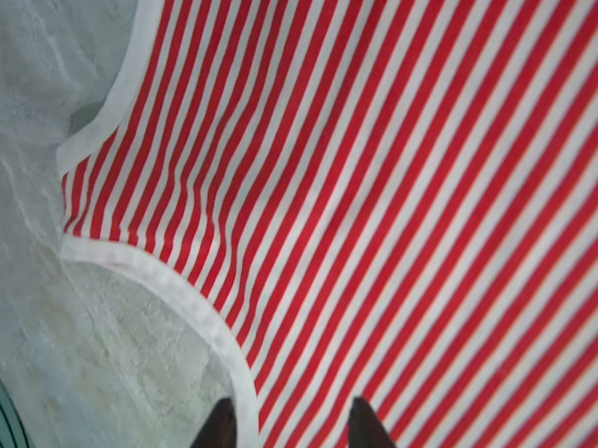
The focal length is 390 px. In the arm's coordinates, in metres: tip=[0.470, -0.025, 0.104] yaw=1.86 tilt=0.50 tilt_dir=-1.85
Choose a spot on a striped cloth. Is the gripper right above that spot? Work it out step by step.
Striped cloth: at (477, 144)
Going straight down, the gripper lands at: (368, 279)
Offset right in the picture ≈ 0.039 m
Offset up in the picture ≈ 0.056 m
Picture right, in the arm's axes = (cos(yaw), sin(yaw)) = (cos(1.86), sin(1.86)) = (-0.285, 0.958)
Picture up, in the arm's axes = (-sin(yaw), cos(yaw)) = (-0.958, -0.285)
Move = offset right × picture right + offset up × picture up = 0.039 × (-0.285, 0.958) + 0.056 × (-0.958, -0.285) = (-0.065, 0.021) m
New position = tip + move = (0.470, -0.025) + (-0.065, 0.021) = (0.405, -0.004) m
Length of the move = √((-0.065)² + 0.021²) = 0.068 m
Lined up (within 0.02 m)? 0.068 ≥ 0.02, so no
